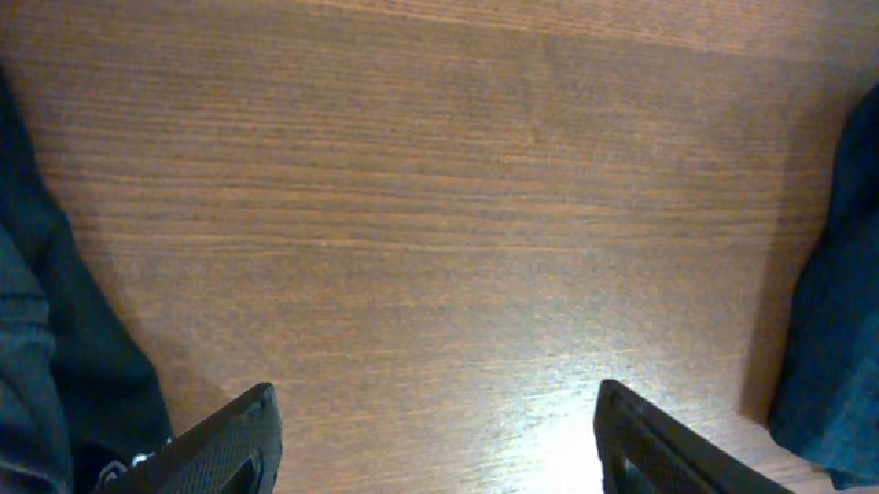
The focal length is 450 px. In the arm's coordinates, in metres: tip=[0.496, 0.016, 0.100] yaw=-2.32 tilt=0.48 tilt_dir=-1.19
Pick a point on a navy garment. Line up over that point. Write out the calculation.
Navy garment: pixel (826, 406)
Spot straight below the gripper: (385, 316)
Error right in the image: about 0.234 m
Error up in the image: about -0.054 m
Image right, in the arm's axes = (cos(yaw), sin(yaw)) = (cos(-2.32), sin(-2.32)) = (-0.681, -0.732)
Image up, in the arm's axes = (-sin(yaw), cos(yaw)) = (0.732, -0.681)
Move = error right * image right + error up * image up = 0.234 * (-0.681, -0.732) + (-0.054) * (0.732, -0.681) = (-0.199, -0.135) m
New position = tip + move = (0.496, 0.016) + (-0.199, -0.135) = (0.297, -0.119) m
Length of the move = sqrt((-0.199)^2 + (-0.135)^2) = 0.240 m
Lined up before the move (within 0.02 m)? 0.240 >= 0.02, so no
